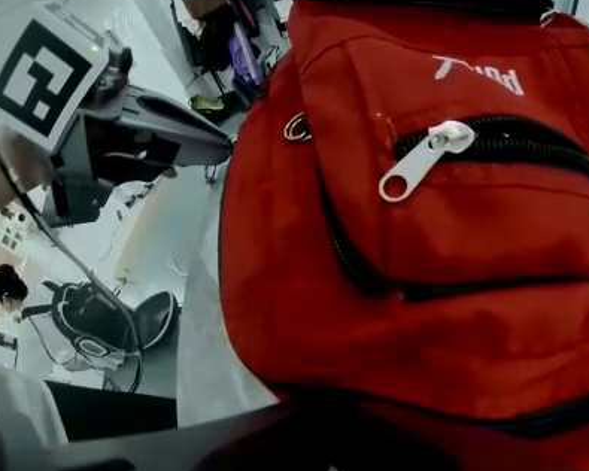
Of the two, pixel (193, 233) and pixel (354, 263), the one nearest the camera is pixel (354, 263).
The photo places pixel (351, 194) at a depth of 10.2 cm.
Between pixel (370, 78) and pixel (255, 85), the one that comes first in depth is pixel (370, 78).
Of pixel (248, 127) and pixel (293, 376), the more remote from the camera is pixel (248, 127).
